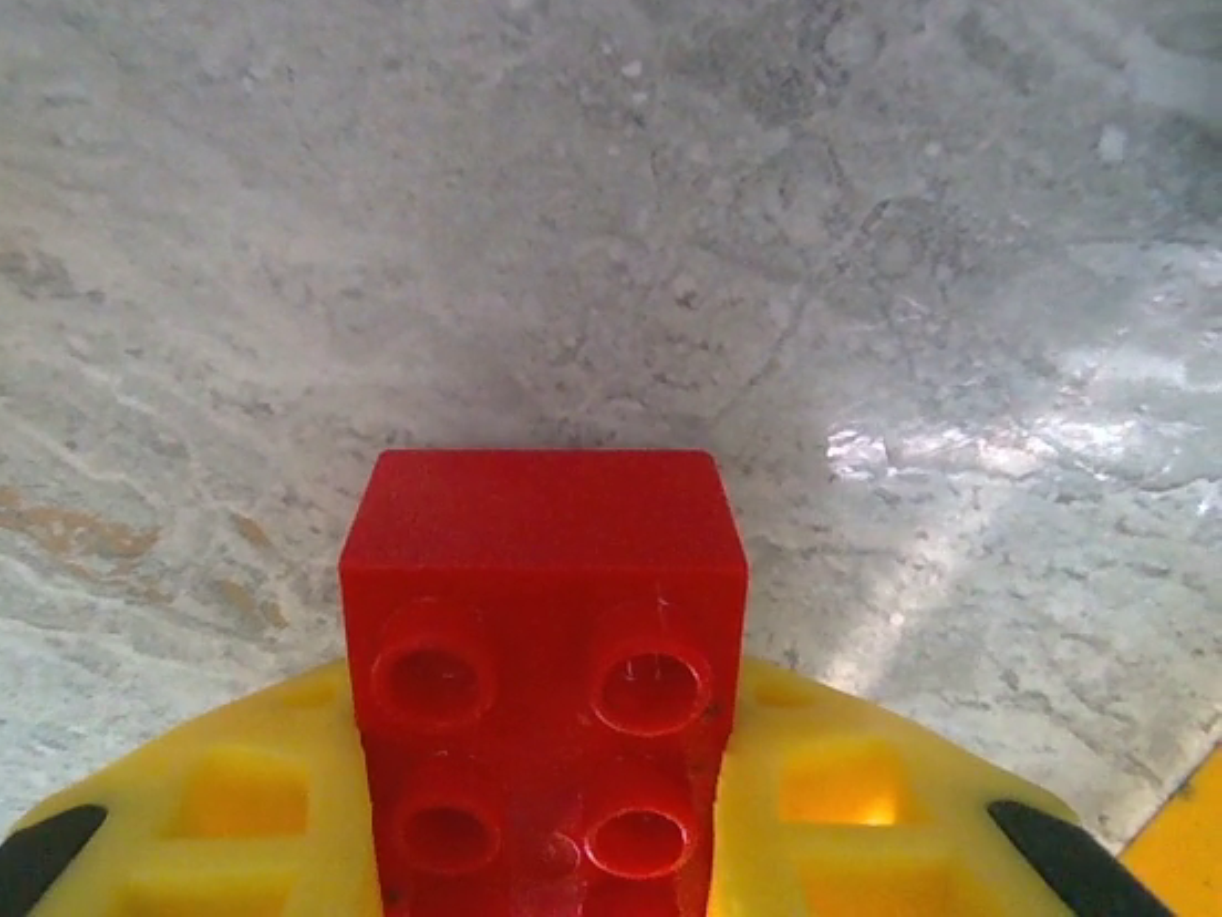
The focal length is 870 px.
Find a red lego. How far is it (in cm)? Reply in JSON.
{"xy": [545, 601], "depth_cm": 6.9}
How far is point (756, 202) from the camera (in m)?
0.076
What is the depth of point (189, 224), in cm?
8.0
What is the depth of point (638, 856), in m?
0.056
